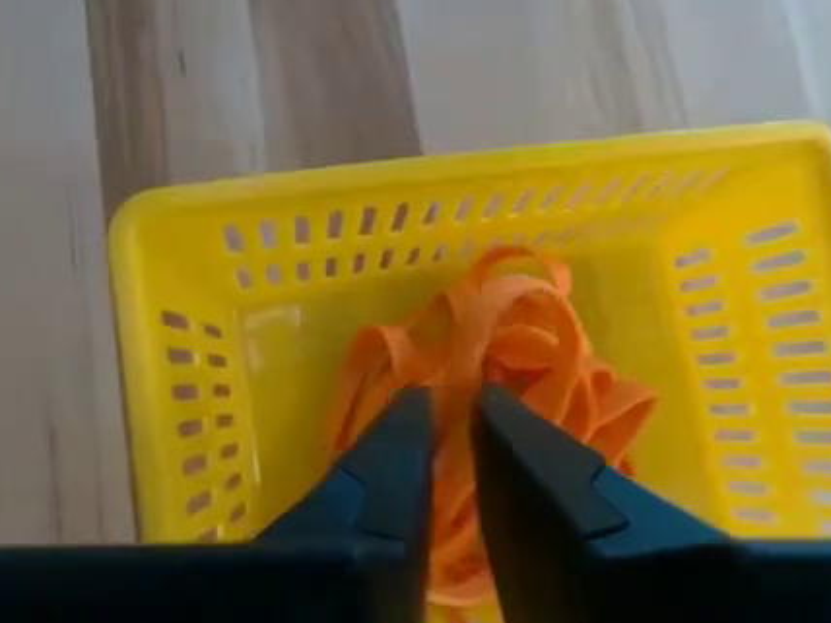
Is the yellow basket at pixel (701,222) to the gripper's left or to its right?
Right.
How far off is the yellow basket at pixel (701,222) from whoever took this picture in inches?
About 6.6 in.
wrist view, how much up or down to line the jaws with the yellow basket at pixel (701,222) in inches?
Up: 0.7 in.
